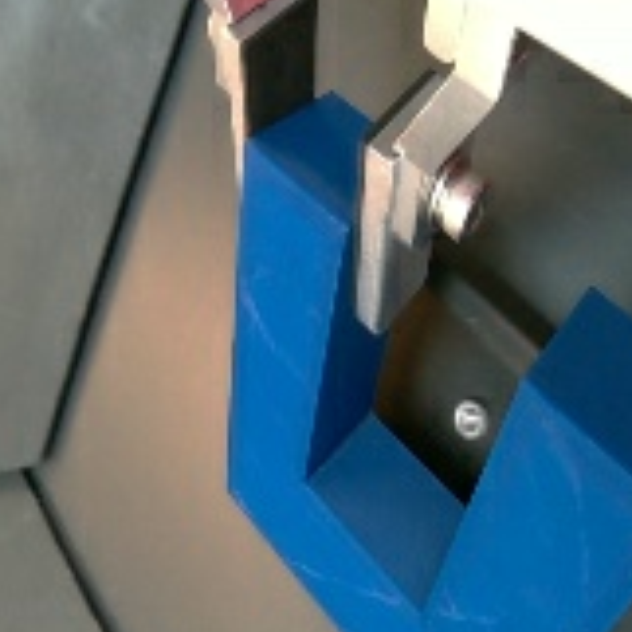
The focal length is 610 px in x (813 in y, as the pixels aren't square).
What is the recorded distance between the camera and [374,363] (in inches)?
6.55

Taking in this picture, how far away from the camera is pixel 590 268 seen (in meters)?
0.194

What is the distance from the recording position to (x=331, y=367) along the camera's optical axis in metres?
0.149

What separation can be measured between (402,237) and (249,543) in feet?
0.603

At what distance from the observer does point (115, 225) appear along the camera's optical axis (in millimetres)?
327

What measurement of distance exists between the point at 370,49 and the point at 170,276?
0.128 metres

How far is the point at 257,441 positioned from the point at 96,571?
20.7 cm

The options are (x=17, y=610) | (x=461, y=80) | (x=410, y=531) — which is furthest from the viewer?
(x=17, y=610)

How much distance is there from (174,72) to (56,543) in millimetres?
210

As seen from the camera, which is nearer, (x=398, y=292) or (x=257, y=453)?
(x=398, y=292)

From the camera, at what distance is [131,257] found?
32.0 centimetres

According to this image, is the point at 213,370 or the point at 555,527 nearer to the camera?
the point at 555,527

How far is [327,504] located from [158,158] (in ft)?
0.630

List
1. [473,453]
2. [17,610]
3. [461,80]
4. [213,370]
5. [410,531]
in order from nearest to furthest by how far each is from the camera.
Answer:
[461,80], [410,531], [473,453], [213,370], [17,610]

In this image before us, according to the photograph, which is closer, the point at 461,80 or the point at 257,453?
the point at 461,80

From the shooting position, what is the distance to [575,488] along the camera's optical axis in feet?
0.349

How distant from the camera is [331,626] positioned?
9.62 inches

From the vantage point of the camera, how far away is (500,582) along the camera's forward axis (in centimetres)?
12.7

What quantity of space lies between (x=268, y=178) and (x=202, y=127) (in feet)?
0.547

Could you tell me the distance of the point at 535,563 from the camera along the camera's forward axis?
11.8cm

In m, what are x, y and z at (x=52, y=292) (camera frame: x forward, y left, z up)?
(0.325, 0.141, 0.009)

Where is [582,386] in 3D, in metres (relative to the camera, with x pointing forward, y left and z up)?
(0.108, -0.047, -0.009)

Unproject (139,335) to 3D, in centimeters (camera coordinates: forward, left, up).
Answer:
(31.6, 9.2, -0.8)
